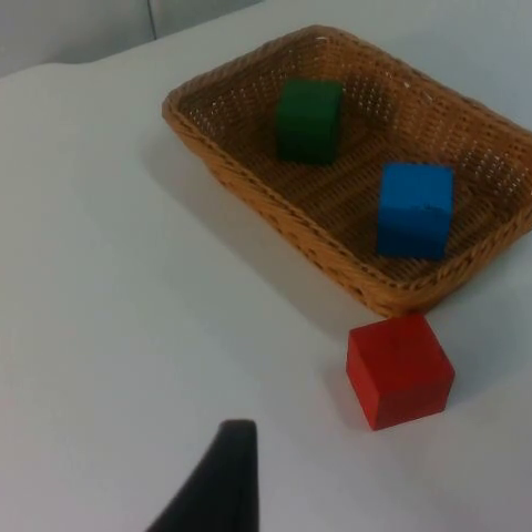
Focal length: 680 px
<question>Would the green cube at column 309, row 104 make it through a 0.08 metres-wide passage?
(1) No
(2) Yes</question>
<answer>2</answer>
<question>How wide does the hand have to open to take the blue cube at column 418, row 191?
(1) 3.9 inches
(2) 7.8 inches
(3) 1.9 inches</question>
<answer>3</answer>
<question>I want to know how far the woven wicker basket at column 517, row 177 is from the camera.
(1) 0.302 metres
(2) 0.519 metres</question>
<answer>2</answer>
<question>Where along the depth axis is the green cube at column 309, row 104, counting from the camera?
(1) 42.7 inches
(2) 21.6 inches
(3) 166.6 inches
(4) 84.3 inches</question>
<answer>2</answer>
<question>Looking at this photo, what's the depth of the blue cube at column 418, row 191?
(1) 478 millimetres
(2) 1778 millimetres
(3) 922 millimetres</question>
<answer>1</answer>
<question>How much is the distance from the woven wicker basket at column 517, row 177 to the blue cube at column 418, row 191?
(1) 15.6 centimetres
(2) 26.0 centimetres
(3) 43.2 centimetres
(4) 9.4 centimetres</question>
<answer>4</answer>
